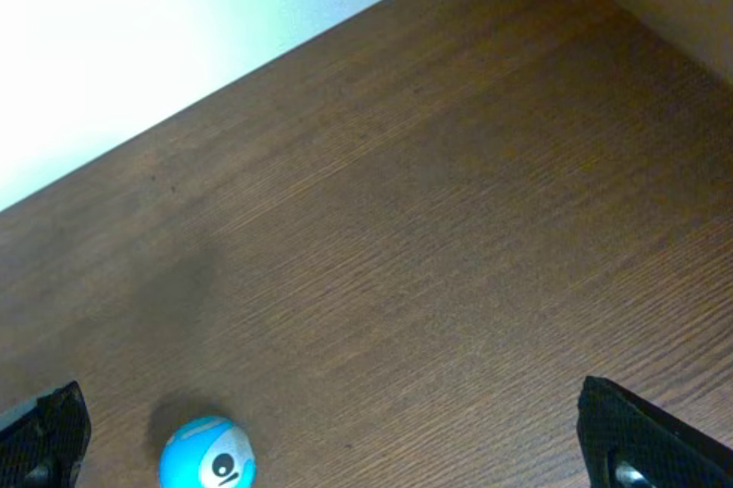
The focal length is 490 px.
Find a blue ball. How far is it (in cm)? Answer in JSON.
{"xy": [206, 469], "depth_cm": 28.0}
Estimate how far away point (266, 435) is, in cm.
33.6
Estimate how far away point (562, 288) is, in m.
0.34
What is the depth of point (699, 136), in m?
0.37
